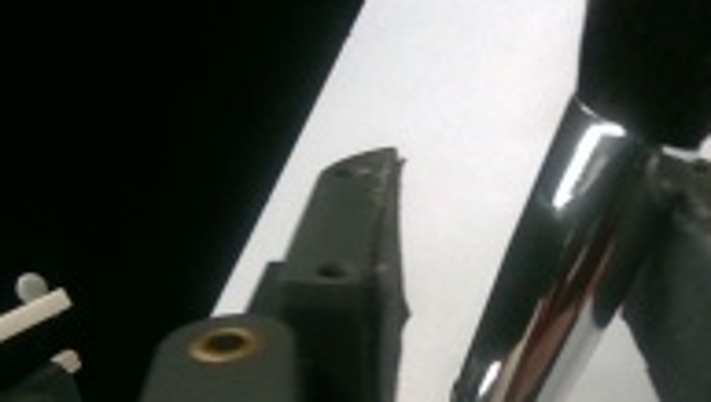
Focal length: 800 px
> What is the depth value of the point at (x=679, y=230)? Round it.
3 inches
> Quick one: the point at (x=635, y=5) nearer the lens than the point at (x=705, y=178)? Reply YES or NO.
YES
> depth from camera for the point at (x=598, y=130)
Round it.
3 inches
> Estimate the distance from the camera to the point at (x=661, y=90). Round it.
3 inches
> Kindly provide the distance between the point at (x=661, y=90) and the point at (x=705, y=178). Round it.
1 inch
> how far away is the point at (x=340, y=223) from the camera in this shot
Round it.
4 inches
> Estimate how far from the lens the point at (x=576, y=149) is. Round it.
3 inches
